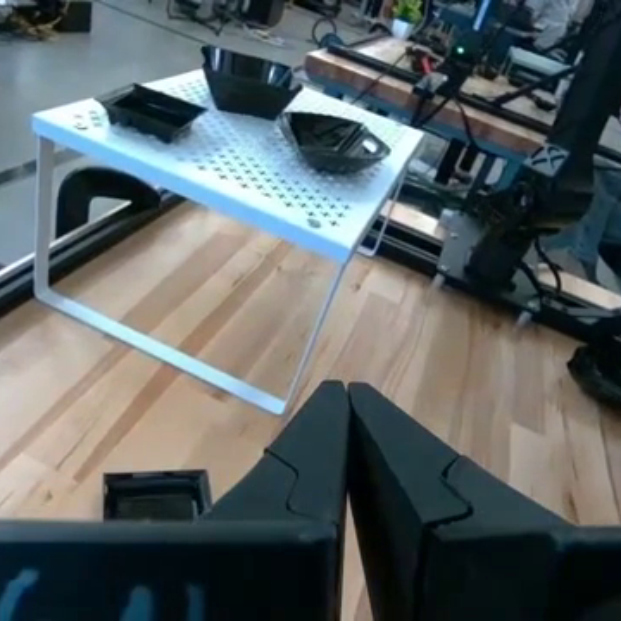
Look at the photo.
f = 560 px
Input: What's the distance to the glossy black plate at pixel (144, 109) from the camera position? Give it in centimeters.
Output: 41.7 centimeters
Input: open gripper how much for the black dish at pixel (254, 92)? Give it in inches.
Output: 2.9 inches
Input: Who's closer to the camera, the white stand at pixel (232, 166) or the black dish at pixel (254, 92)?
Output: The white stand
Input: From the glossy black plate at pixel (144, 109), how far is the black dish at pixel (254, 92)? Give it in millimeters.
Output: 98 millimeters
